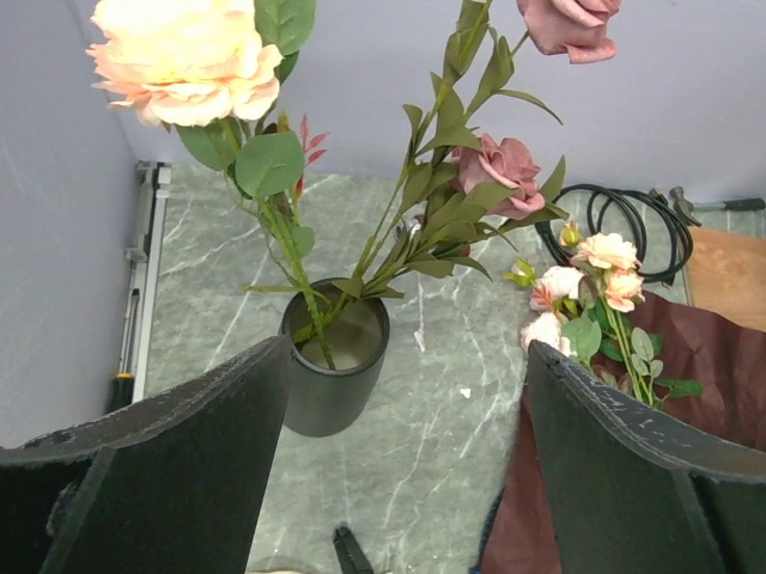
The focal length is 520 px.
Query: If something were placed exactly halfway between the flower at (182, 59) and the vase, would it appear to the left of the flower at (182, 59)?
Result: no
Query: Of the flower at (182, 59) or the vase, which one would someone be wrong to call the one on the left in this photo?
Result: the vase
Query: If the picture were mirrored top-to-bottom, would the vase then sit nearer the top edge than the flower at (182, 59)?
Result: yes
